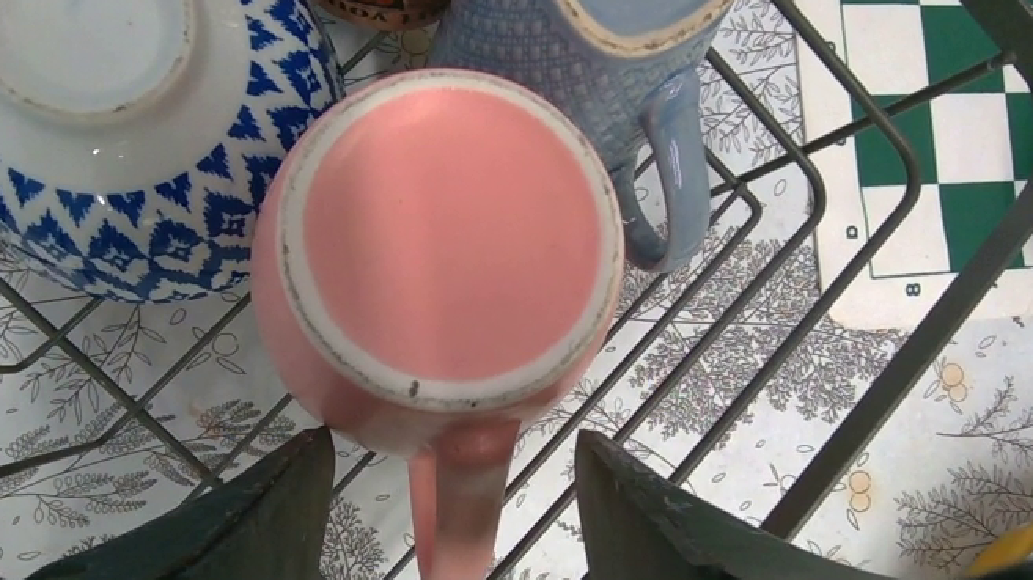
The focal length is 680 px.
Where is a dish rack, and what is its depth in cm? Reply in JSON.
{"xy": [1030, 49], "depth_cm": 14.9}
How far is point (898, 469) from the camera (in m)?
0.269
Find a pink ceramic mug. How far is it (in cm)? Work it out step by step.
Location: (437, 249)
Opposite edges: (257, 231), (569, 387)
Size in pixels = sqrt((569 - 257)^2 + (387 - 231)^2) = 349 px
Physical size: about 5.7 cm
Depth = focal length * physical size / size in pixels = 680 * 5.7 / 349 = 11.1 cm
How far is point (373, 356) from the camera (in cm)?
10.6
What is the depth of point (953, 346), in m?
0.275
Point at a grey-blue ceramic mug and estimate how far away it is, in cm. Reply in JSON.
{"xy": [599, 38], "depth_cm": 13.5}
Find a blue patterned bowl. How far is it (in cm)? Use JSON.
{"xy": [118, 93], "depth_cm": 14.9}
